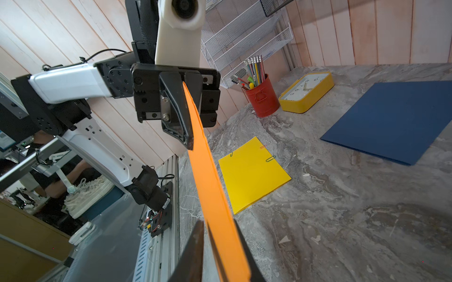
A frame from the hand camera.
[request] To get the yellow document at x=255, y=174 closer to the gripper, should someone slide it right or left in the camera image?
A: left
B: right
[reply] A
[request] Seen from the wrist camera, if the arm fetches the yellow document and brings it back to the gripper's starting point, is the trip out a move to the left?
A: yes
B: no
[reply] B
